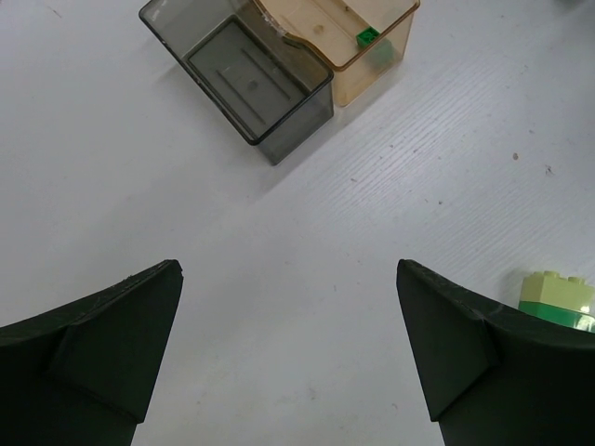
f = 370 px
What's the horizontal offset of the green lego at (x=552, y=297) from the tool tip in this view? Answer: right: 0.177 m
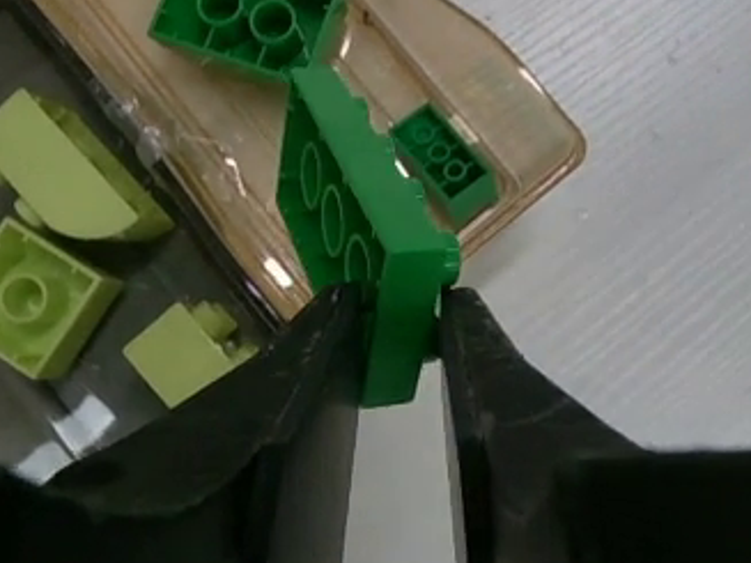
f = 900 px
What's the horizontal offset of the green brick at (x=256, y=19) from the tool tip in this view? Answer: left: 0.042 m
